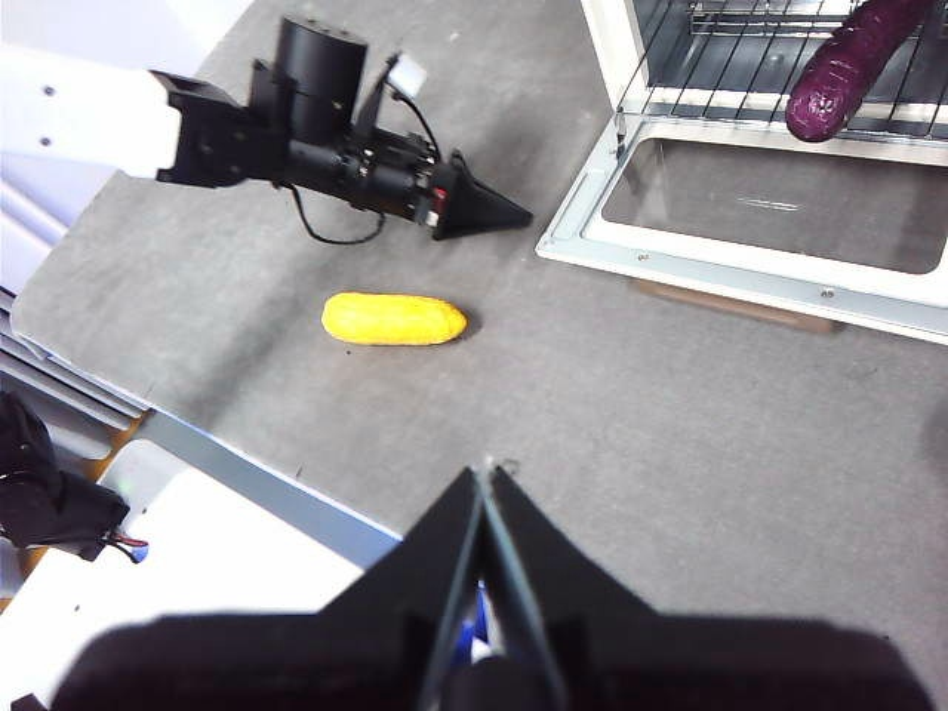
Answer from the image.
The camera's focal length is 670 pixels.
Input: What's the minimum gripper opening that fits around the corn cob? Measure in millimeters.
Output: 43 mm.
Input: The corn cob and the eggplant: which one is nearer to the camera?
Output: The eggplant.
